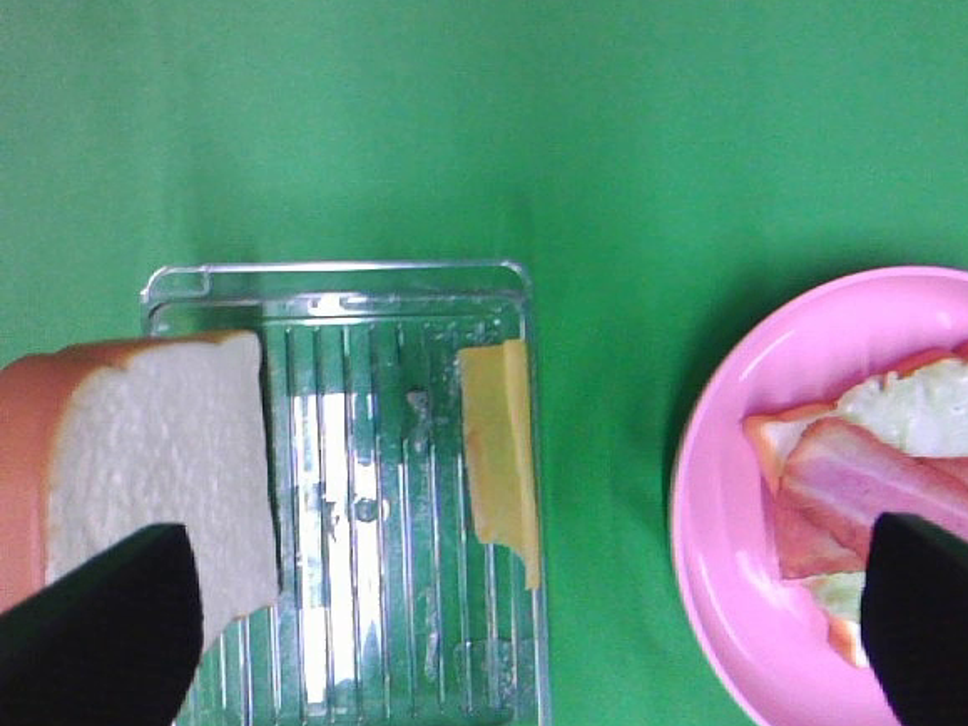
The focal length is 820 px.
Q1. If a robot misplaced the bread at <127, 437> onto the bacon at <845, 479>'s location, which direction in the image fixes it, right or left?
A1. Left.

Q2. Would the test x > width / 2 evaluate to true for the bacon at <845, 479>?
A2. Yes.

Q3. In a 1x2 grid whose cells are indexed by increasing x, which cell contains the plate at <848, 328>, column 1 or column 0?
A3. Column 1.

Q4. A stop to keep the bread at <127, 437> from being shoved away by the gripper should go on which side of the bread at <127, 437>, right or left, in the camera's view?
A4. Left.

